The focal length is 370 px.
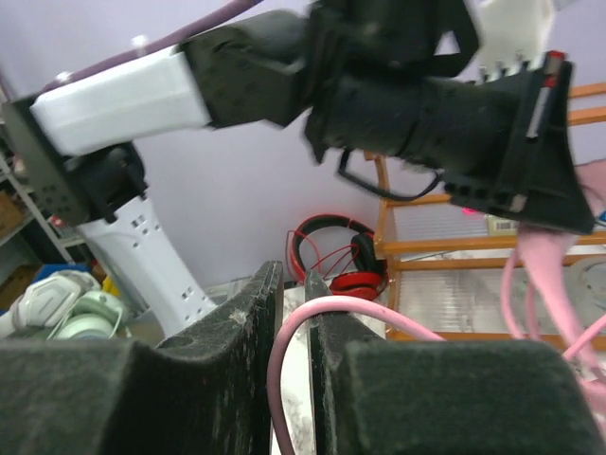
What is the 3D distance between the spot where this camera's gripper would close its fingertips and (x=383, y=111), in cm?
11.9

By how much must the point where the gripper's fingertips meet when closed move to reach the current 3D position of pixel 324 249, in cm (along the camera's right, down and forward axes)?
(4.3, 2.0, 61.2)

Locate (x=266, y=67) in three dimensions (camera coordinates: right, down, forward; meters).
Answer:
(-0.022, -0.091, 0.207)

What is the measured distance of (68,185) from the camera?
0.34 metres

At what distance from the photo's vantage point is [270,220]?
2.444ft

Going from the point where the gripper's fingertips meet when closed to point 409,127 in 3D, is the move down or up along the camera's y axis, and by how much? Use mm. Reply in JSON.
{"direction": "up", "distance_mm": 79}

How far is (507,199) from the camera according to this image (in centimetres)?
22.1

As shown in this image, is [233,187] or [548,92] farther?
[233,187]

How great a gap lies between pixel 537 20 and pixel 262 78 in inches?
6.30

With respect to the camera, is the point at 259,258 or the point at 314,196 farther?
the point at 259,258

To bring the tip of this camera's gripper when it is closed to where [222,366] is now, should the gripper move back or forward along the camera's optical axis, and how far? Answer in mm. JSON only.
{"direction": "back", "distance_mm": 83}

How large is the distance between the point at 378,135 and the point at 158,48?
16.9cm

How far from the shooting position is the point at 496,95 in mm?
225

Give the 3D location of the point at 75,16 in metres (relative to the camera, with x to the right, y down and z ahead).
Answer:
(-0.357, -0.330, 0.568)

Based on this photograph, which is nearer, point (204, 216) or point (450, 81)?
point (450, 81)

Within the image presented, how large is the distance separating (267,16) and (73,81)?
7.43 inches

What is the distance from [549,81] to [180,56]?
223 millimetres

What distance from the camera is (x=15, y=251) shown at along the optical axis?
7.788 ft

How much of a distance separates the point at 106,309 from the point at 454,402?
805mm

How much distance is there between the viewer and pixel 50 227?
2.21 meters

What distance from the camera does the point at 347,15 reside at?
19.4cm

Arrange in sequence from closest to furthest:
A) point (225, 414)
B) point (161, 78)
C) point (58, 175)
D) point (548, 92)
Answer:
point (225, 414) < point (548, 92) < point (161, 78) < point (58, 175)

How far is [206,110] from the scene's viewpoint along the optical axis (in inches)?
9.73

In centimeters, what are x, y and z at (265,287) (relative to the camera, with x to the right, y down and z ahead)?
(-1.3, 1.9, 12.3)

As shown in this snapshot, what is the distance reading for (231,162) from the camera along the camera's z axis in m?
0.68

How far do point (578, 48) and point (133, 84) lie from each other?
0.68m

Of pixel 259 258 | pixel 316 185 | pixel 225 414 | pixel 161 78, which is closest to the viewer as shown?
pixel 225 414
